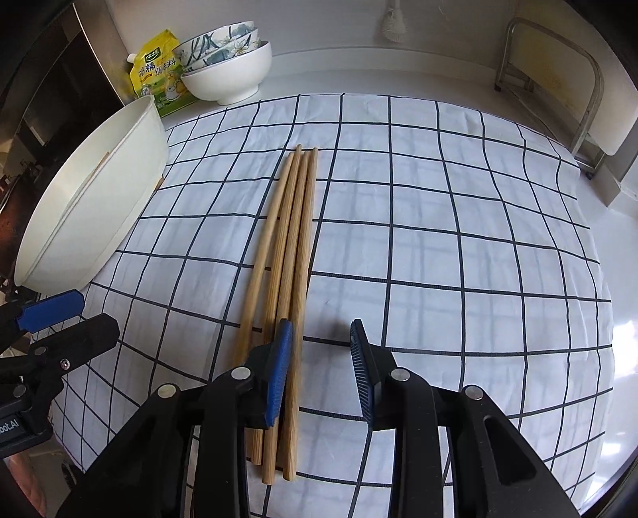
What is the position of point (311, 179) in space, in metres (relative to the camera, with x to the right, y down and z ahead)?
(-0.007, -0.070, 0.177)

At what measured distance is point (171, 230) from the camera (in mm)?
180

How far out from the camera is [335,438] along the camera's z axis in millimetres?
105

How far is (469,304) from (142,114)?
1.013ft

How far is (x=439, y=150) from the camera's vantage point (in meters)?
0.182

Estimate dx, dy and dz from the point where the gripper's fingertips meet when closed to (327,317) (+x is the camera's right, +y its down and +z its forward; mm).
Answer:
(2, -11, 5)

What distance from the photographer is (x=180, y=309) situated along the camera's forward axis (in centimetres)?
14.6

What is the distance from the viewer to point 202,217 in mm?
179

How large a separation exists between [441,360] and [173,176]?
0.951ft

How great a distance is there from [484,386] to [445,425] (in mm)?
65

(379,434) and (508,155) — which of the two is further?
(508,155)

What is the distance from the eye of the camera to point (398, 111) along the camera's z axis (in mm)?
187

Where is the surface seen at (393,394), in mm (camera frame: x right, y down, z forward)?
(24, 41, 72)

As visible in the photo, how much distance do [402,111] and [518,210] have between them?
13.7cm

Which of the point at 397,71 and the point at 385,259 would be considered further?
the point at 397,71

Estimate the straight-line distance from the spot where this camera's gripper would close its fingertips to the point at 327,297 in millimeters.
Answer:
24

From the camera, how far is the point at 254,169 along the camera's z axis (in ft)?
0.644

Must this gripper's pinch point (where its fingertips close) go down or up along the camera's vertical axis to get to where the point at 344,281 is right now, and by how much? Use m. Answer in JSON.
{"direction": "up", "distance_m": 0.031}

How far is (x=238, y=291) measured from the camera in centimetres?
14.8

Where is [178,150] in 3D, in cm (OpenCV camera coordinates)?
(-17.4, -14.8, 23.7)

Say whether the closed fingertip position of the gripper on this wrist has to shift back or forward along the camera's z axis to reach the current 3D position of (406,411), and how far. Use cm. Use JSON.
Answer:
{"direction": "back", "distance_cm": 6.9}

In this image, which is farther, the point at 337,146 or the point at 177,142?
the point at 177,142

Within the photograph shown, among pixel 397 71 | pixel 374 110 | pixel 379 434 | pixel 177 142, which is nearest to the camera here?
pixel 379 434

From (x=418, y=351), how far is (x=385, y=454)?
0.060 metres

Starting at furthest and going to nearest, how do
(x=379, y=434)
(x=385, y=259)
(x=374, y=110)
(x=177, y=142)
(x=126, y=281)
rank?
(x=177, y=142), (x=374, y=110), (x=126, y=281), (x=385, y=259), (x=379, y=434)

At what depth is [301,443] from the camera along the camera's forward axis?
0.347ft

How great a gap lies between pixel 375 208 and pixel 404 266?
0.156 feet
